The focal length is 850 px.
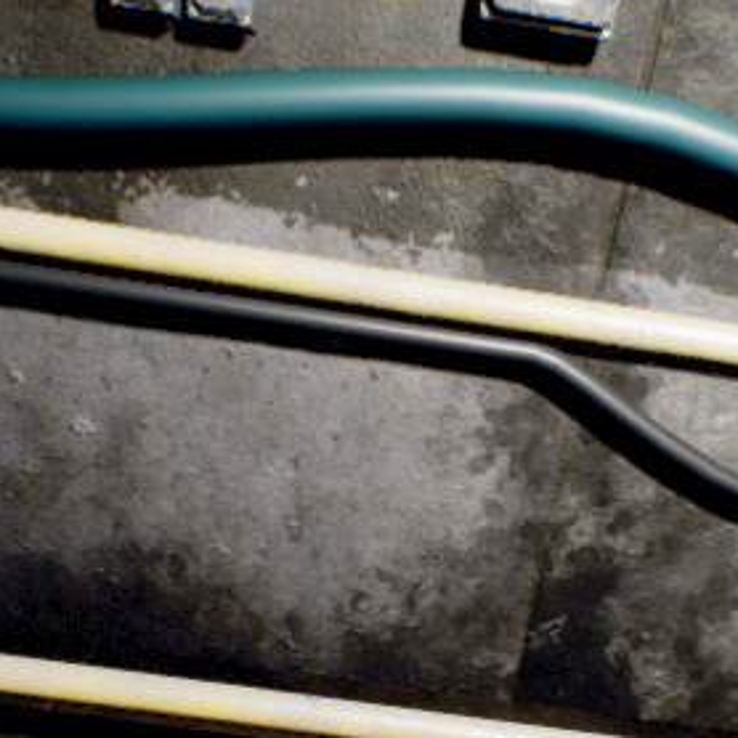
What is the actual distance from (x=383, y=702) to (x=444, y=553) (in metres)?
0.47

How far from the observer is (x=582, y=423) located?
2.31m

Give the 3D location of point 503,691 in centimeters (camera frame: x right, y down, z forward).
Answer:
(41, 99, 244)

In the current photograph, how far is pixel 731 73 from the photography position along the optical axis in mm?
2137

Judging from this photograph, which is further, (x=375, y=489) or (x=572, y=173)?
(x=375, y=489)

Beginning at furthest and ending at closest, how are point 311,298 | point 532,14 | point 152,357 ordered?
point 152,357 → point 532,14 → point 311,298

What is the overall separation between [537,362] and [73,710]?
150 centimetres

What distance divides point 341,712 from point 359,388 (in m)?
1.42

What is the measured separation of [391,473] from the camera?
2.36 metres

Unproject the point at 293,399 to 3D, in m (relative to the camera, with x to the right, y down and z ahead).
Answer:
(-0.20, 0.10, 2.35)

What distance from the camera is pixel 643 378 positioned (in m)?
2.28

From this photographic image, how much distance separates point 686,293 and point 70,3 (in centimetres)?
164

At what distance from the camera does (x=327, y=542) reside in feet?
7.88

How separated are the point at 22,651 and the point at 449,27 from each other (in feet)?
6.58

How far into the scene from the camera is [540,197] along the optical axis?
222 centimetres

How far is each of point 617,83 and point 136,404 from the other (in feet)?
4.82

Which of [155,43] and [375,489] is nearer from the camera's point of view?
[155,43]

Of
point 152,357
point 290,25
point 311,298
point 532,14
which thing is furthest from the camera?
point 152,357

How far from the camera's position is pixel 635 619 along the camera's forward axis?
2.38 m

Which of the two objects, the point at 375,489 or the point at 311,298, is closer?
the point at 311,298

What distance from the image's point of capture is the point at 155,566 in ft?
8.02

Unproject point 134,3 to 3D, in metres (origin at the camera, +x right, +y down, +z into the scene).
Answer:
(-0.51, -0.79, 2.13)

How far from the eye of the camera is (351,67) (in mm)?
2201
